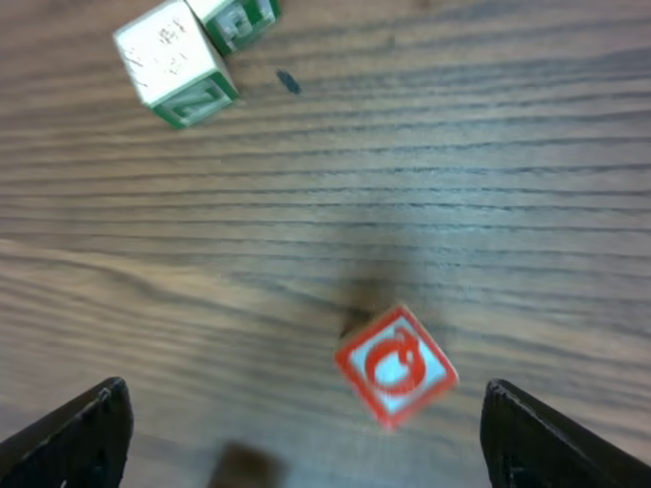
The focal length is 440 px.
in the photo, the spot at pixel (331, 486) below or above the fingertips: below
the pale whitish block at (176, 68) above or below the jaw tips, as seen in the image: above
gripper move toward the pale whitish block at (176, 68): left 1.8 inches, up 2.5 inches, forward 3.9 inches
